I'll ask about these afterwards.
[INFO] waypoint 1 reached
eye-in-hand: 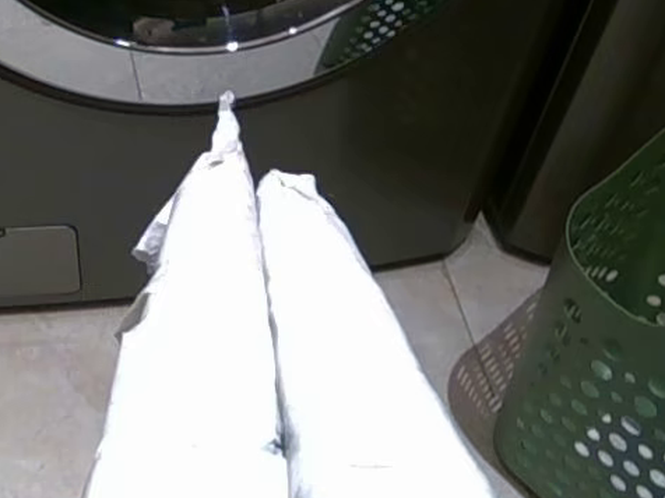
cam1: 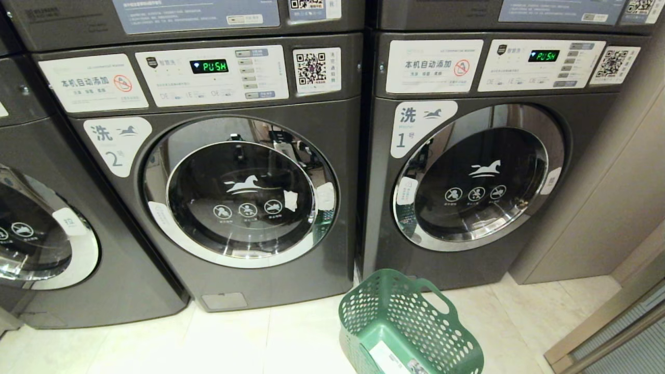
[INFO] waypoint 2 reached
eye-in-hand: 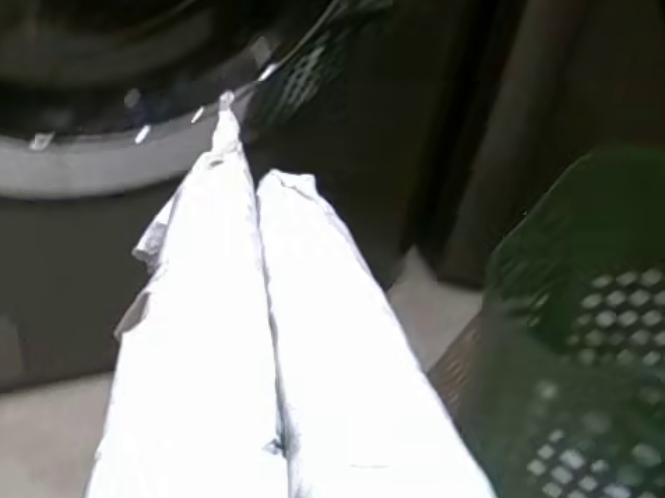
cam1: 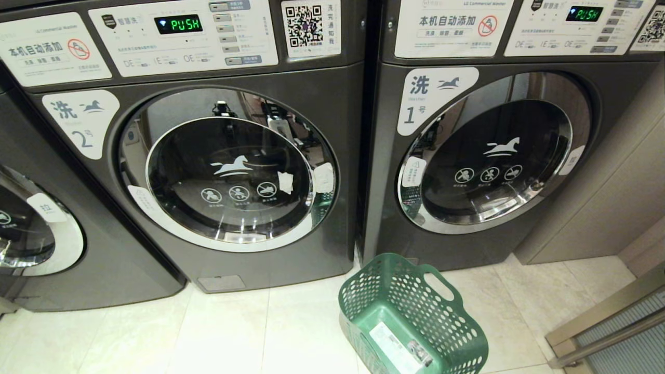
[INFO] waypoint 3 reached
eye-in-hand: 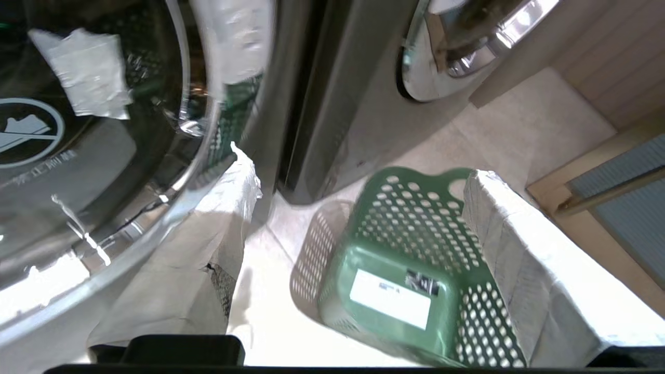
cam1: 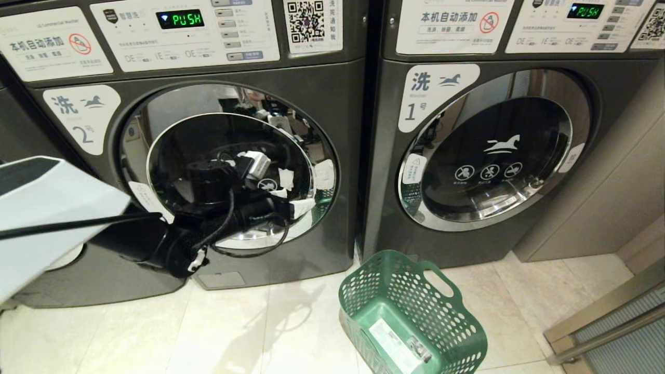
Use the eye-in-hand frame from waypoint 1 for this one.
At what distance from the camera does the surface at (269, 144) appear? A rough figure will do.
~0.83 m
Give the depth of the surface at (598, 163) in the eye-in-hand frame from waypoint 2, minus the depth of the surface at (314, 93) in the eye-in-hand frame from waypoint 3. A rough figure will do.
0.49 m
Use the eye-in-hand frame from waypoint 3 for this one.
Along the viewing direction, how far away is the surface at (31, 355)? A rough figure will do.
~0.36 m
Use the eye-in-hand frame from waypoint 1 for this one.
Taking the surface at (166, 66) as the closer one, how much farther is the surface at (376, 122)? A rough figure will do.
~0.13 m
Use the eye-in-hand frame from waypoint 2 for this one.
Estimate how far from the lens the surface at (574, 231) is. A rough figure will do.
~0.94 m
